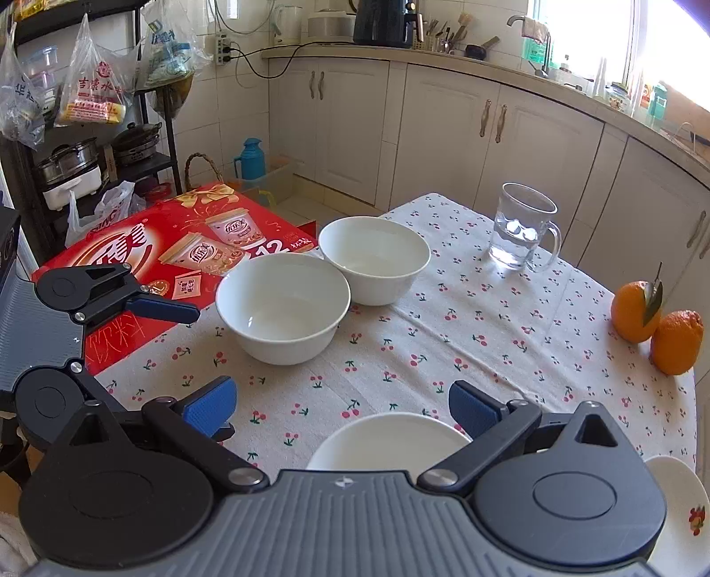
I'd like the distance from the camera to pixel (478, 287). 36.9 centimeters
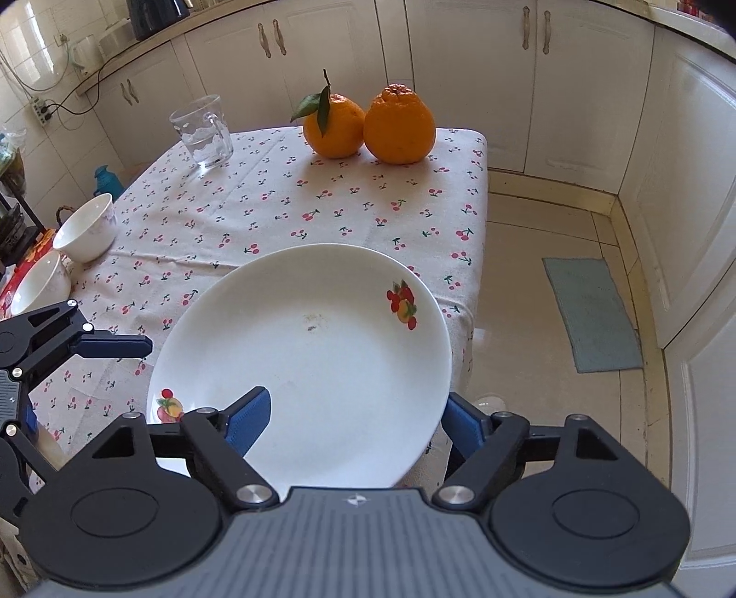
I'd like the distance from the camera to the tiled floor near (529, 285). 88.5 centimeters
